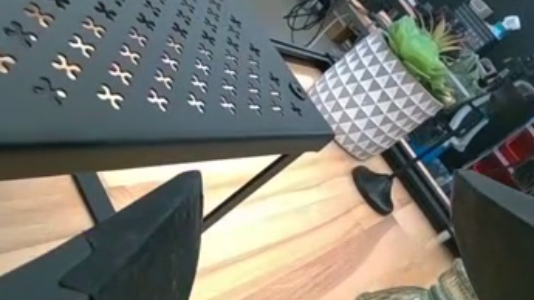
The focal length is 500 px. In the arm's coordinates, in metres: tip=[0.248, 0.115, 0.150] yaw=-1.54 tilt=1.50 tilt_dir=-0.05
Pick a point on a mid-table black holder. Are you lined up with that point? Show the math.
Mid-table black holder: pixel (25, 42)
Spot straight below the gripper: (251, 255)
Error right in the picture: about -0.068 m
Error up in the picture: about 0.012 m
Picture right, in the arm's axes = (cos(yaw), sin(yaw)) = (cos(-1.54), sin(-1.54)) = (0.031, -1.000)
Picture up, in the arm's axes = (-sin(yaw), cos(yaw)) = (1.000, 0.031)
Move = error right * picture right + error up * picture up = -0.068 * (0.031, -1.000) + 0.012 * (1.000, 0.031) = (0.010, 0.068) m
Goal = tip + move = (0.248, 0.115) + (0.010, 0.068) = (0.258, 0.183) m
Length of the move = sqrt(0.010^2 + 0.068^2) = 0.069 m
Lined up (within 0.02 m)? 0.069 >= 0.02, so no
